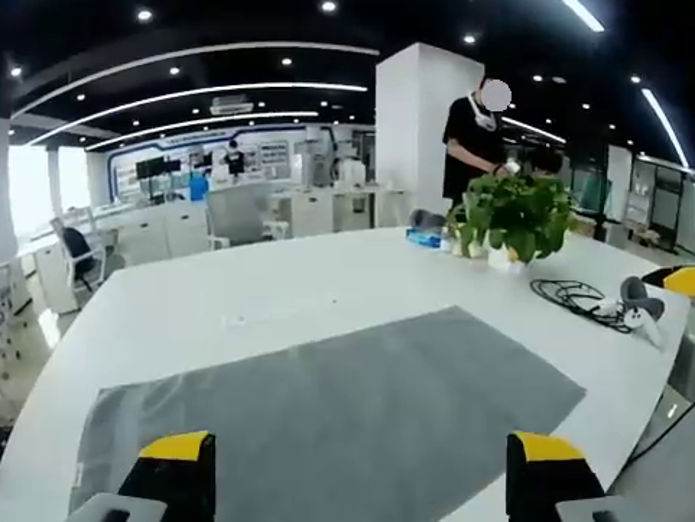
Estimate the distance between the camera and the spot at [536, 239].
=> 2.2 feet
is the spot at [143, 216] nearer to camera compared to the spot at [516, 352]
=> Nope
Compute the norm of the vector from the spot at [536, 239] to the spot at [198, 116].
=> 22.8 feet
